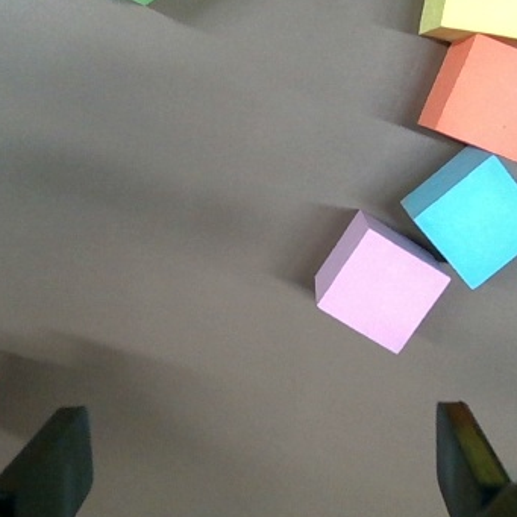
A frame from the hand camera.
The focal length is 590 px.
[request] Before I do anything, I need to know how wide the light blue block at (470, 208) is.
1. 0.040 metres 2. 0.060 metres
[reply] 2. 0.060 metres
[request] Estimate the distance between the camera and the orange block at (498, 94).
1. 0.338 metres 2. 0.092 metres 3. 0.176 metres
[reply] 1. 0.338 metres
[request] How far off is the light blue block at (470, 208) from whoever took this picture?
1. 1.423 metres 2. 0.351 metres 3. 0.707 metres
[reply] 2. 0.351 metres
